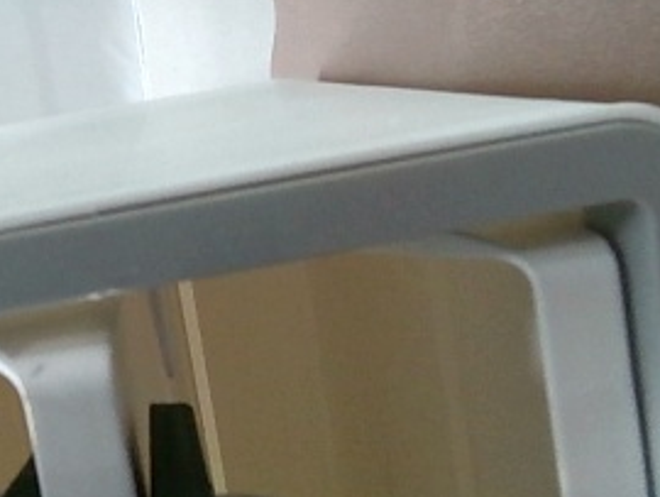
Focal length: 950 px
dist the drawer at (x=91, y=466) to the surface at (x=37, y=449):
0.7 cm
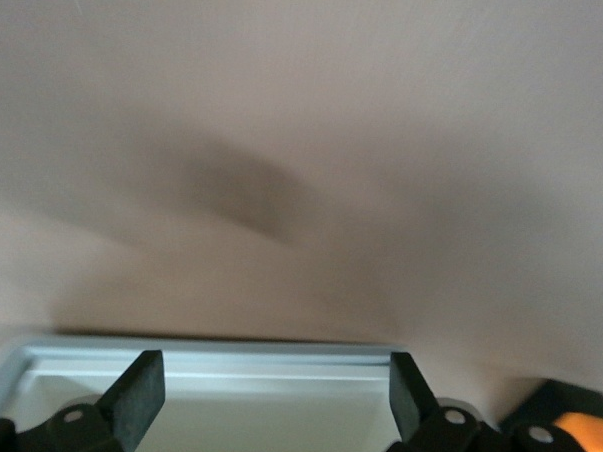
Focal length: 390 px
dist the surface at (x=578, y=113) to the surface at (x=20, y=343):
37.1 cm
